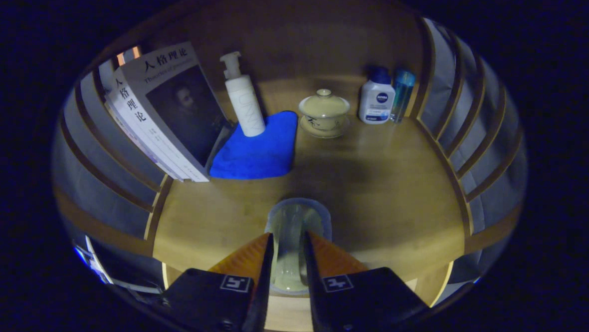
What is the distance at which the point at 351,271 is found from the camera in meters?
0.07

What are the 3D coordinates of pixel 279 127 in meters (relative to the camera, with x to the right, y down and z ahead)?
(-0.027, -0.079, 0.276)

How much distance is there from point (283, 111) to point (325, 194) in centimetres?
20.4

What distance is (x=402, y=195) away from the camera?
181mm

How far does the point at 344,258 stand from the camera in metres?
0.09

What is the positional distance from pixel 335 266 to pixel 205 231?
0.612 ft

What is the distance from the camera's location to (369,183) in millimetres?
201

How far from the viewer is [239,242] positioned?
6.72 inches

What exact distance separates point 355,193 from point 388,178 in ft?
0.19

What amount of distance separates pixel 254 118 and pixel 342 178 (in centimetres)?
18.6

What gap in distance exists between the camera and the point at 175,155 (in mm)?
188

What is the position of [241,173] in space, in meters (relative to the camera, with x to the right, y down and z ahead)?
(-0.079, 0.012, 0.231)

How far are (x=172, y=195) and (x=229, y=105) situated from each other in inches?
9.07

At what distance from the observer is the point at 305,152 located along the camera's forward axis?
0.831 ft

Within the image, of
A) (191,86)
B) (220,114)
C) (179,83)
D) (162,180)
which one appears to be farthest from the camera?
(220,114)

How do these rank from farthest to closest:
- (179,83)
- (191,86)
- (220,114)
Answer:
1. (220,114)
2. (191,86)
3. (179,83)

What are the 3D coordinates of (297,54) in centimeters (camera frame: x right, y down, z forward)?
(0.6, -20.7, 19.7)

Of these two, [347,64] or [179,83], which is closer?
[179,83]

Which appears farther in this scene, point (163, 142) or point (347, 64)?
point (347, 64)

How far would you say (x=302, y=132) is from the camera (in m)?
0.28

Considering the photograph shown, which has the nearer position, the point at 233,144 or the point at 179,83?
the point at 179,83

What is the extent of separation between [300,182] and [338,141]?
108 millimetres

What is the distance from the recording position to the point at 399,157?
0.728 feet
